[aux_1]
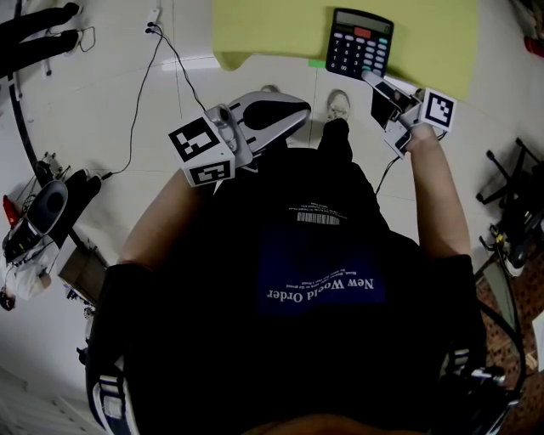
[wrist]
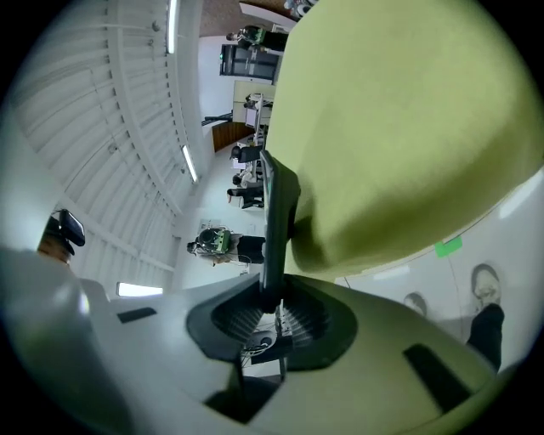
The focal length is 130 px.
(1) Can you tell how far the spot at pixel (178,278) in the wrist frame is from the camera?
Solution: Its depth is about 2.62 m.
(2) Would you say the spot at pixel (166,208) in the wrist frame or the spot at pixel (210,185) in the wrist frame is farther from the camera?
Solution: The spot at pixel (210,185) in the wrist frame is further away.
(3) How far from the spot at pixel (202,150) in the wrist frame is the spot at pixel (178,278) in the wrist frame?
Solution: Just about 3.93 m.
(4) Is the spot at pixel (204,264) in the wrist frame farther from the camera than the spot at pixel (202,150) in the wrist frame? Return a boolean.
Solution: false
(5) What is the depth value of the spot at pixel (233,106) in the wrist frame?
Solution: It's roughly 4.14 m from the lens.
